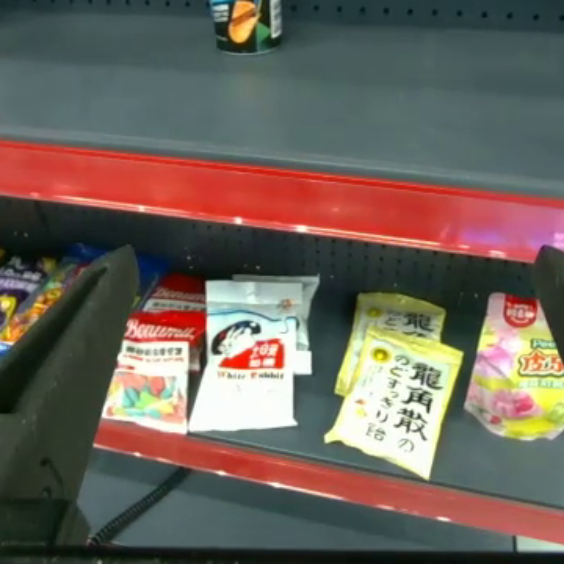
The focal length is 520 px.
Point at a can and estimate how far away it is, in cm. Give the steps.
Position in the image: (248, 38)
Edges: (215, 26), (281, 26)
Size in pixels = 281 - 215 = 66 px
Actual size ≈ 6.0 cm
Distance = focal length · actual size / size in pixels = 520 · 6.0 / 66 = 47.3 cm
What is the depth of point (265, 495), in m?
1.007
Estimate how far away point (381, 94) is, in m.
0.415
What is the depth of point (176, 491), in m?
1.024
